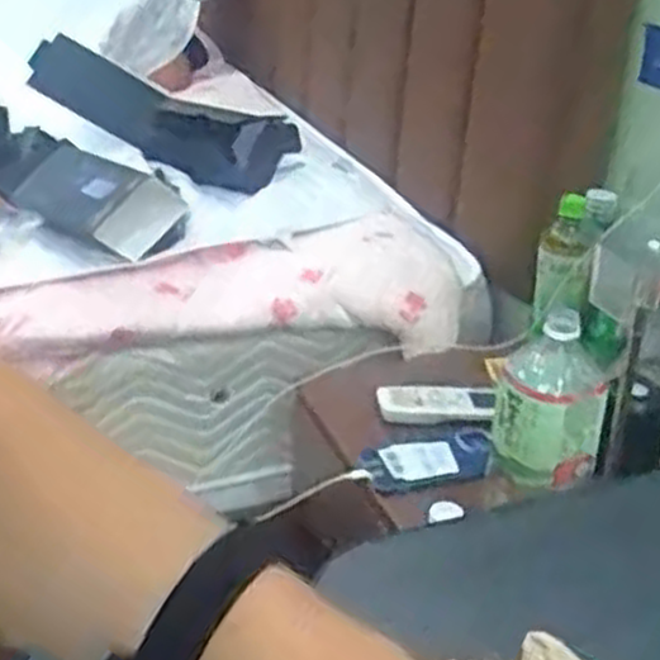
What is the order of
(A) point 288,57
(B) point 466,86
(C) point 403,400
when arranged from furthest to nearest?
(A) point 288,57
(B) point 466,86
(C) point 403,400

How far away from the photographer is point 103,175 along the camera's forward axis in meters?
1.167

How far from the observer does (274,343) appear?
1149 mm

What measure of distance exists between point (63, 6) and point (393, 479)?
139.4 cm

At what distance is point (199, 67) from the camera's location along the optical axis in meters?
2.186

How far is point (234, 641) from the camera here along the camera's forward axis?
0.362m

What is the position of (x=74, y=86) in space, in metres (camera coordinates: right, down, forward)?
(-0.359, -0.346, 1.395)

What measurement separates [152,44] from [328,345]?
1.028m

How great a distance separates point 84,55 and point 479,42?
56.6cm

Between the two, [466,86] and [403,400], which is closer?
[403,400]

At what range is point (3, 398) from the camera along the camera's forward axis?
15.50 inches

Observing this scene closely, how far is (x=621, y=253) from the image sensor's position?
0.922m

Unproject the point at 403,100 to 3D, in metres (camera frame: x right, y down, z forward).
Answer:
(0.123, -0.382, 1.580)

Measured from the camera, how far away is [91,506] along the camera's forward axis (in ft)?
1.264

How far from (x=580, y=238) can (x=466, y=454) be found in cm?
30.1

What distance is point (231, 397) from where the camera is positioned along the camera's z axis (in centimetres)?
115.3

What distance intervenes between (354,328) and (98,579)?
0.805 m

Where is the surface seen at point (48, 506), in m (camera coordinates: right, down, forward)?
(-0.106, 0.066, 0.386)

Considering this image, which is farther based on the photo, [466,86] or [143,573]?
[466,86]

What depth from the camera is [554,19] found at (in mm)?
1245

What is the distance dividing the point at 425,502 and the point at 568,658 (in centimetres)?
46.5

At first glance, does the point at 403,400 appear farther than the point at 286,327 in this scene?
No

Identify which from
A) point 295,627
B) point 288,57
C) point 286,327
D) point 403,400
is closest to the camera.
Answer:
point 295,627
